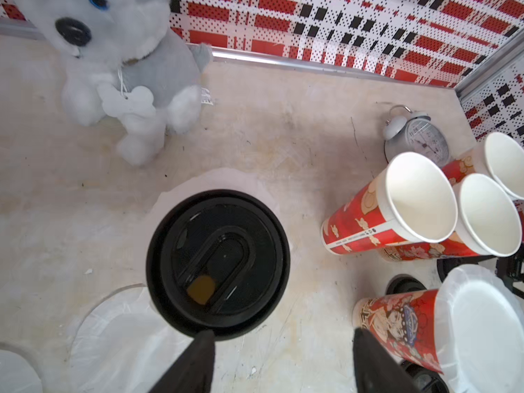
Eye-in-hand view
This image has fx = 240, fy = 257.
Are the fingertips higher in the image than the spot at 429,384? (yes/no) yes
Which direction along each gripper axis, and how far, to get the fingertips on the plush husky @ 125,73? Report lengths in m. left: 0.16, up: 0.09, forward: 0.21
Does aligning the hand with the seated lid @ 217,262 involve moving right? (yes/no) no
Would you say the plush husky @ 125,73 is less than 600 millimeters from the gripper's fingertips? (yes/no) yes
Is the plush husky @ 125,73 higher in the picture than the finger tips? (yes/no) yes
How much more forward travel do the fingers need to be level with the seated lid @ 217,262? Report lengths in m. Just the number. 0.05
